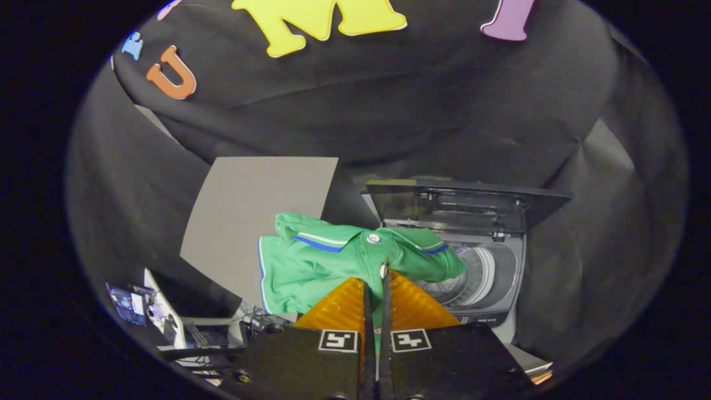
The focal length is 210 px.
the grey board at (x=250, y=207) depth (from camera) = 14.0 inches
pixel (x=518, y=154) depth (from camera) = 25.0 inches
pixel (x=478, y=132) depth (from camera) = 27.2 inches
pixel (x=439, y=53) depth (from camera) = 14.7 inches
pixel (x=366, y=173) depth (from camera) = 47.8 inches
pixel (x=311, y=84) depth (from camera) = 21.1 inches
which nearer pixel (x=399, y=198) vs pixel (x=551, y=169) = Pixel (x=399, y=198)
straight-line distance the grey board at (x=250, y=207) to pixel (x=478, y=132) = 32.3 inches
